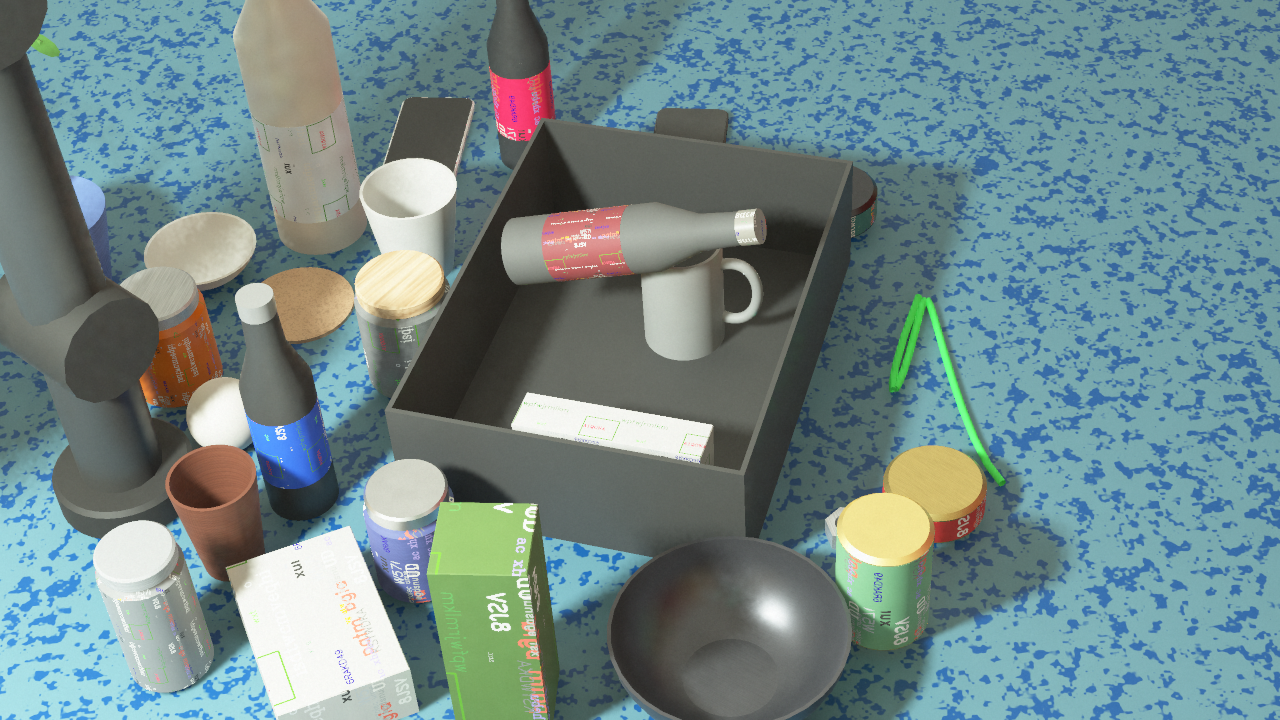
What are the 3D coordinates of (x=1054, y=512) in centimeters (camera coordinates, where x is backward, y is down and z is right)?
(-165.0, 12.7, 34.4)

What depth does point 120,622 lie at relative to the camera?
1.503 meters

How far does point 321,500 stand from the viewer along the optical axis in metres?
1.682

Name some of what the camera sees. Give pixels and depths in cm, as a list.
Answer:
- coaster [311, 302]: 188.2 cm
- mug [693, 305]: 175.5 cm

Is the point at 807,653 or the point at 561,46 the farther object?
the point at 561,46

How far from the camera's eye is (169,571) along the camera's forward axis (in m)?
1.485

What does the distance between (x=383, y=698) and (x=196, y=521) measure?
8.47 inches

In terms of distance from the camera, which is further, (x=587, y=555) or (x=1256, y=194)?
(x=1256, y=194)

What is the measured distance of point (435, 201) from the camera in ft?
6.246

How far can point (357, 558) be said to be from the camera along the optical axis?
158.1 centimetres

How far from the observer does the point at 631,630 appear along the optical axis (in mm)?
1541

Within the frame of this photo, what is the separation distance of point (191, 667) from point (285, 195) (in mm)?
524

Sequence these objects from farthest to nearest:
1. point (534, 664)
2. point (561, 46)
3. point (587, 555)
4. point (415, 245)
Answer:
point (561, 46) > point (415, 245) > point (587, 555) > point (534, 664)

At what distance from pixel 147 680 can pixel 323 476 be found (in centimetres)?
22.7

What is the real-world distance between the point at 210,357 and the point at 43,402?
0.543ft

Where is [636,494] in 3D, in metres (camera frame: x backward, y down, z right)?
(-1.589, 0.108, -0.003)

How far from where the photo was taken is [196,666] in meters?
1.555

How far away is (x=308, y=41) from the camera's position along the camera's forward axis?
1783 millimetres
